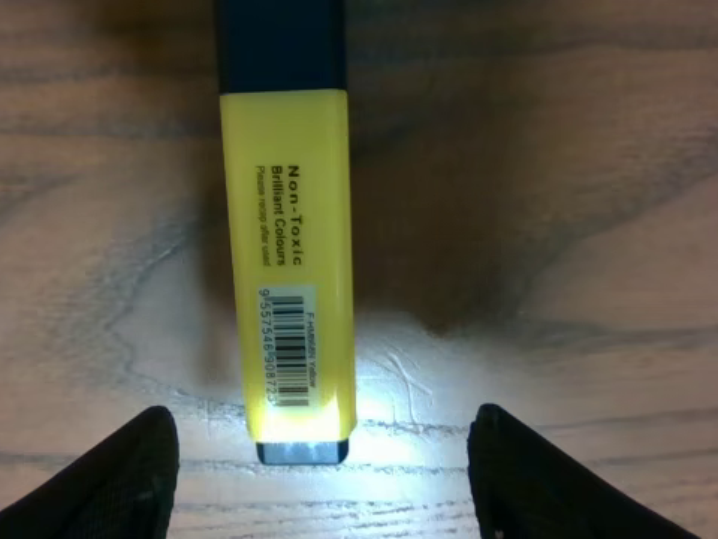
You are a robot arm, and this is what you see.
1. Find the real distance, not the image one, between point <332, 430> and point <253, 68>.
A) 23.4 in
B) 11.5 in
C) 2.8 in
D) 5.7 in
C)
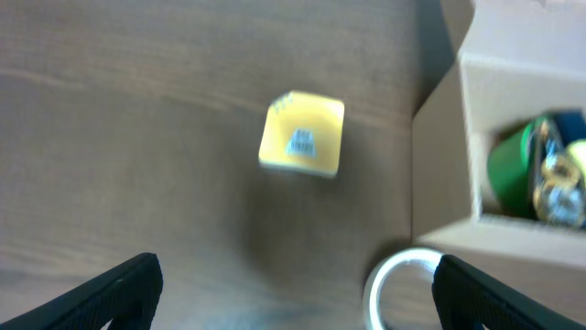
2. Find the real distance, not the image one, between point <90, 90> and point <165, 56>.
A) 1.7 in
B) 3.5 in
B)
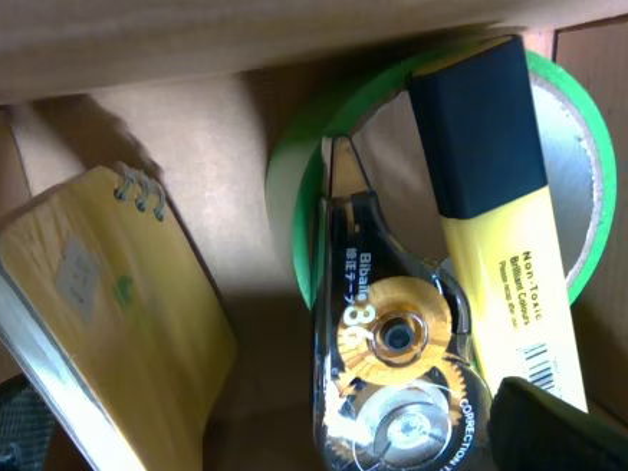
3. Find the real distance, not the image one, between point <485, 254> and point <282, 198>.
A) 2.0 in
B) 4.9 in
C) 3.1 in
A)
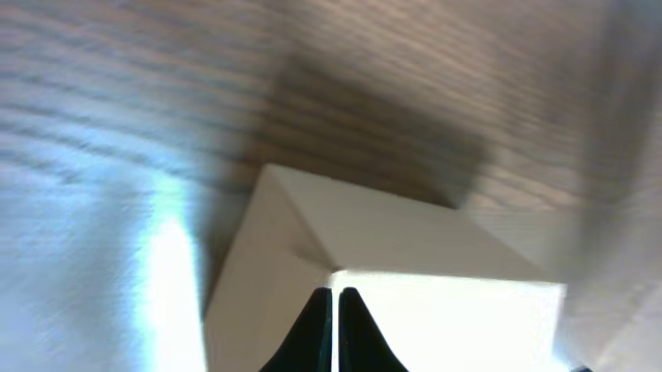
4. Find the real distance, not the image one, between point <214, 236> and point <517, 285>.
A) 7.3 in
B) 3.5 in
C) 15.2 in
A)
